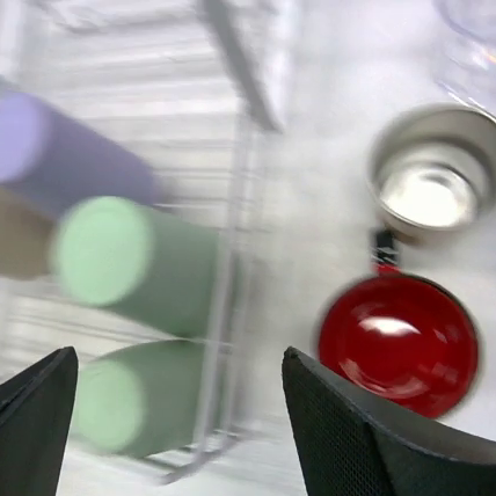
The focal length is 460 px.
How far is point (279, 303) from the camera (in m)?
0.361
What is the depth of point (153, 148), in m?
0.418
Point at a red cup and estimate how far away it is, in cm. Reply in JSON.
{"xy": [399, 336], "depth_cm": 32.1}
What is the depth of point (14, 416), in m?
0.092
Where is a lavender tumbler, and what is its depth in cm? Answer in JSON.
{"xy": [30, 150], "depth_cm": 26.1}
